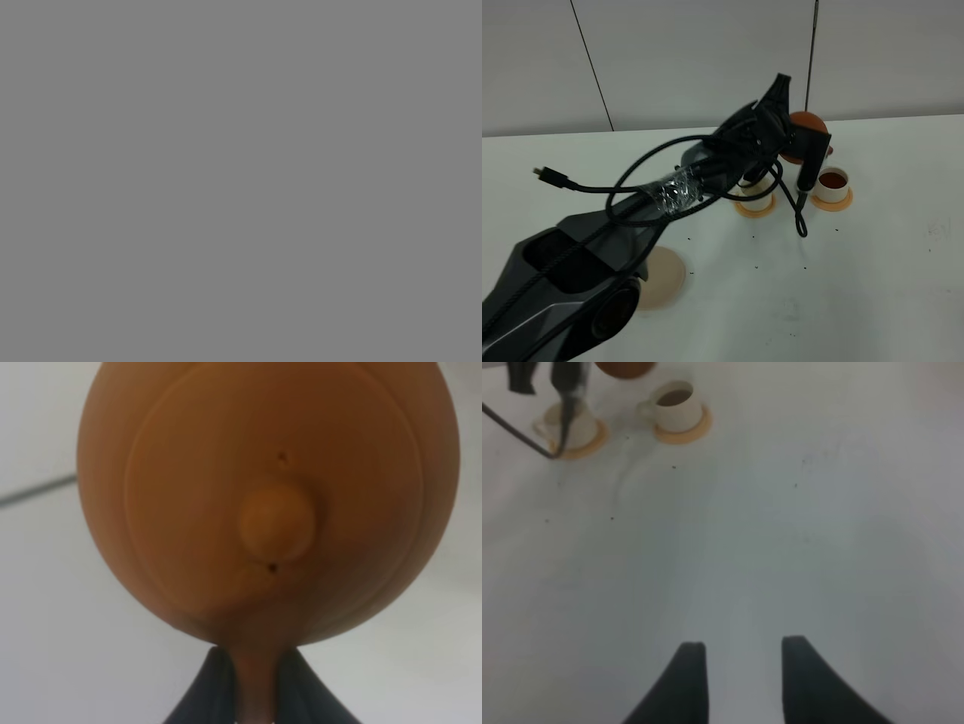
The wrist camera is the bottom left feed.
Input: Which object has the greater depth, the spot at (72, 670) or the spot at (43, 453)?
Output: spot at (72, 670)
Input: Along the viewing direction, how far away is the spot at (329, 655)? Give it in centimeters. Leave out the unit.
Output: 32.6
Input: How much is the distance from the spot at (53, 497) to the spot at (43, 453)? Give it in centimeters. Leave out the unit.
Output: 2.3
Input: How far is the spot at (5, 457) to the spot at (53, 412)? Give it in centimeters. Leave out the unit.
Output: 3.4
